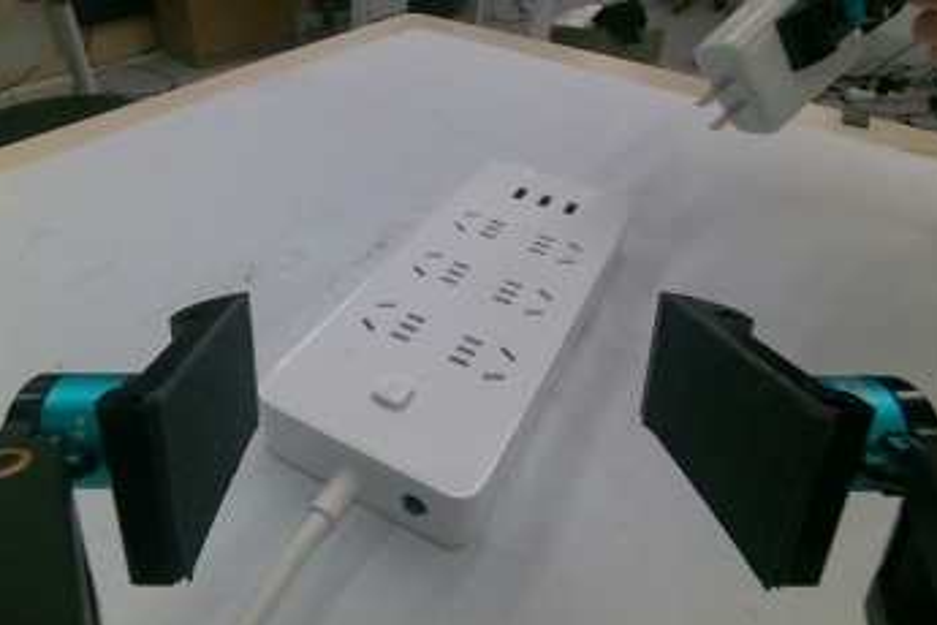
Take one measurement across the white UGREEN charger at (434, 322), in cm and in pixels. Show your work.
Actual span ≈ 8.8 cm
Opposite edges: (362, 285), (550, 382)
Span in pixels = √((550 - 362)² + (382 - 285)²) = 212 px
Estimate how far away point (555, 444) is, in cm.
23.0
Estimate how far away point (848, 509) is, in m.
0.213
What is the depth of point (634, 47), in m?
2.202
